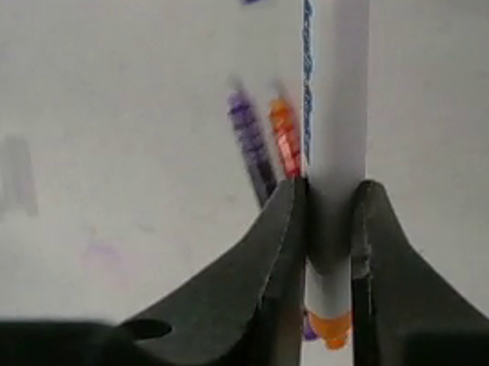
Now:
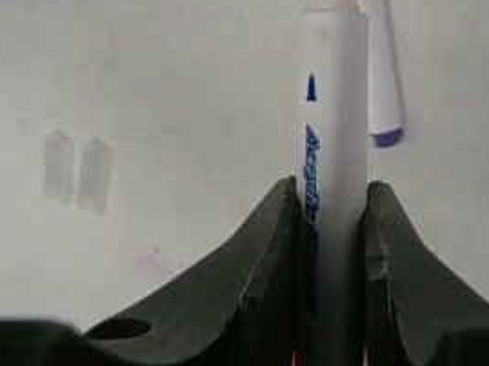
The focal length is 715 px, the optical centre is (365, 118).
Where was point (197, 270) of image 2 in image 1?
on the gripper
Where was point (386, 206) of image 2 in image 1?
on the gripper
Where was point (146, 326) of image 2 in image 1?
on the gripper
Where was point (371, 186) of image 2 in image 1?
on the gripper
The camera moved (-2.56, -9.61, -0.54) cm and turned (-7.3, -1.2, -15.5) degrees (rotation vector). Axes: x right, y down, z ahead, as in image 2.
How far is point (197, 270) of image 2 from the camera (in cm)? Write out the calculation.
In image 1: it moves with the camera, so can't triangulate
Estimated depth ≈ 9.7 cm
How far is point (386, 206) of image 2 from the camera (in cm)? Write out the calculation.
In image 1: it moves with the camera, so can't triangulate
Estimated depth ≈ 12.8 cm
